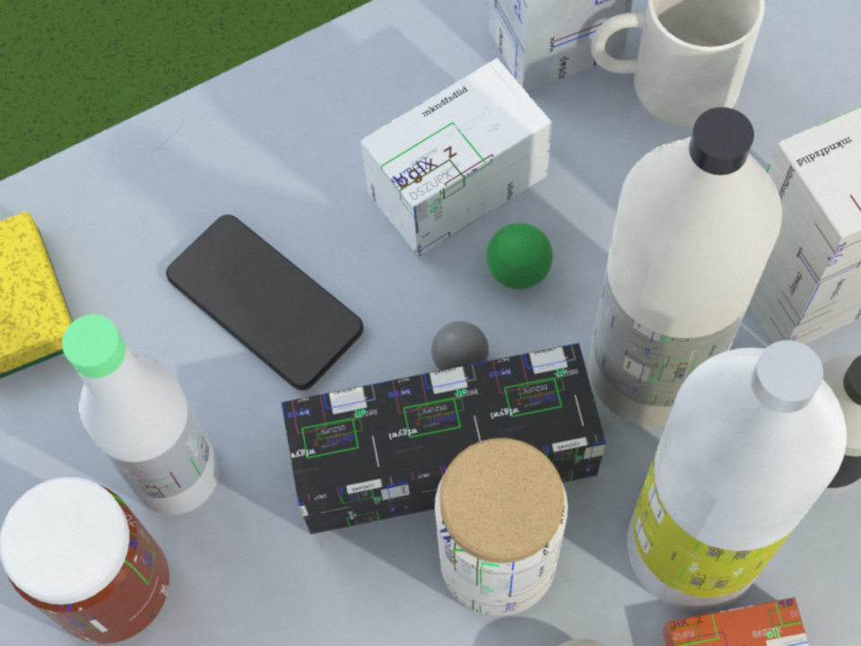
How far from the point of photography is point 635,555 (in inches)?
35.56

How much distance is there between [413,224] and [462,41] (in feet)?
0.63

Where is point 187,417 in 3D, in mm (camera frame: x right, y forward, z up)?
(-147, 856, -57)

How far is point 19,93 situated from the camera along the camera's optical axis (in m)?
1.88

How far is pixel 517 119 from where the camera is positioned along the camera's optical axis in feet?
3.20

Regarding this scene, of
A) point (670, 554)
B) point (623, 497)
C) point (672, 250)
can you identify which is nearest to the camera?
point (672, 250)

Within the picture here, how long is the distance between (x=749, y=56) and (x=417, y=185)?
0.26 m

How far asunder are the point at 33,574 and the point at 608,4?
0.55 metres

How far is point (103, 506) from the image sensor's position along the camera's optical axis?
82.5 cm

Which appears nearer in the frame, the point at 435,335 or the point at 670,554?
the point at 670,554

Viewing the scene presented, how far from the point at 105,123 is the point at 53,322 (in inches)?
36.78

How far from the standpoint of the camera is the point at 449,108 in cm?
98.1

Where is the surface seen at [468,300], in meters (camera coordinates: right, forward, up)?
(0.027, 1.006, 0.016)

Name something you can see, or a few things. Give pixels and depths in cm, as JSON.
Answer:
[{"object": "box", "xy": [428, 425], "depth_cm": 89.4}, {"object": "ball", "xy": [459, 345], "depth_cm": 95.0}]

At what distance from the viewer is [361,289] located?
1.01 meters

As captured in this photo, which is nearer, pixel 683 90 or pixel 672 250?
pixel 672 250

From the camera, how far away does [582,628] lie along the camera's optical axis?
2.987ft

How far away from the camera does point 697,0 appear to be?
1.04 meters
